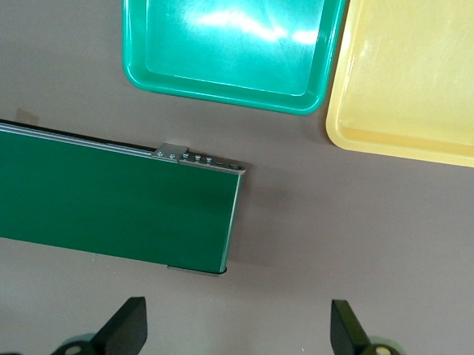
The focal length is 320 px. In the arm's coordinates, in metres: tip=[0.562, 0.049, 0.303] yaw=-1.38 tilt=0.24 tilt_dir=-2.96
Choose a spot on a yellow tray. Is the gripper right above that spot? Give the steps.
Yellow tray: pixel (427, 85)
Spot straight below the gripper: (252, 160)
Error right in the picture ≈ 0.231 m
Error up in the picture ≈ 0.101 m
Picture right, in the arm's axes = (cos(yaw), sin(yaw)) = (cos(-1.38), sin(-1.38)) = (0.190, -0.982)
Picture up, in the arm's axes = (-sin(yaw), cos(yaw)) = (0.982, 0.190)
Move = error right × picture right + error up × picture up = 0.231 × (0.190, -0.982) + 0.101 × (0.982, 0.190) = (0.143, -0.208) m
New position = tip + move = (0.562, 0.049) + (0.143, -0.208) = (0.705, -0.159) m
Length of the move = √(0.143² + (-0.208)²) = 0.252 m
Lined up (within 0.02 m)? 0.252 ≥ 0.02, so no
